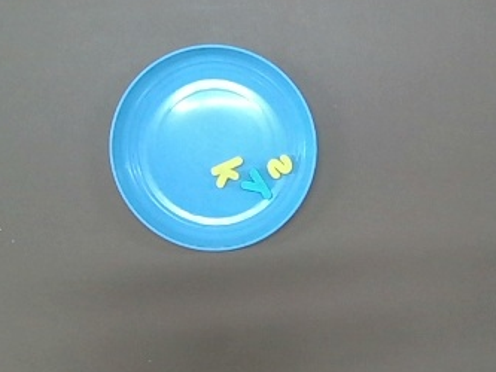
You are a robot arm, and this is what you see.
width (the blue plate at (x=213, y=140)): 19.7 centimetres
depth to the blue plate at (x=213, y=140): 57.1 centimetres
